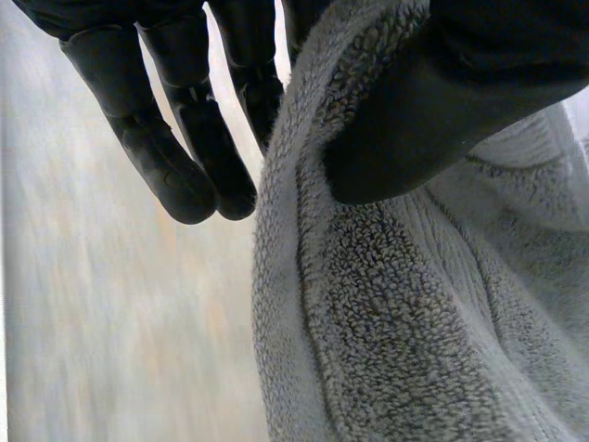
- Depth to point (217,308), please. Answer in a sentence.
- The camera's distance to point (217,308) comes out to 0.520 m.
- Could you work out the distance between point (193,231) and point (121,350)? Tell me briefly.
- Straight-line distance, point (193,231) to point (121,350): 0.189 m.
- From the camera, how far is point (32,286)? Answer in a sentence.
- Measured from the camera, point (32,286) is 0.497 m away.
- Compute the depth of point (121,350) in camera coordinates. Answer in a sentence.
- Point (121,350) is at a depth of 0.488 m.
